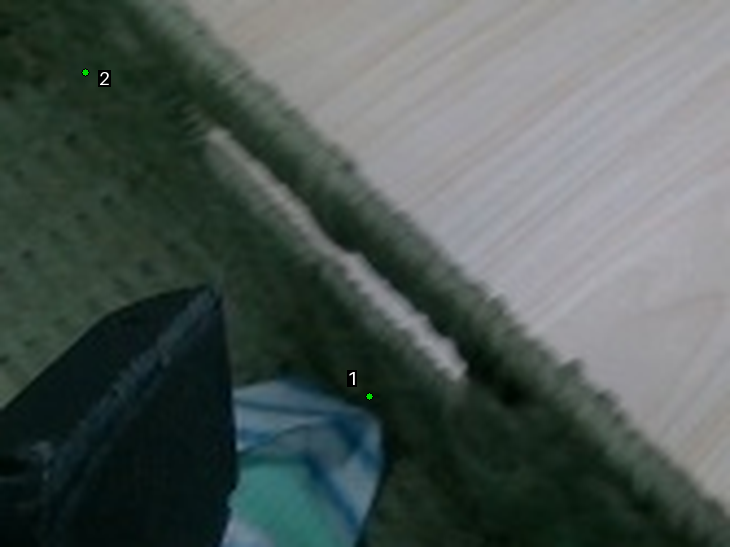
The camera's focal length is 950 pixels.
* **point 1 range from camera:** 22.8 centimetres.
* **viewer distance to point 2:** 25.1 centimetres.
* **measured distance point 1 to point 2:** 10.9 centimetres.
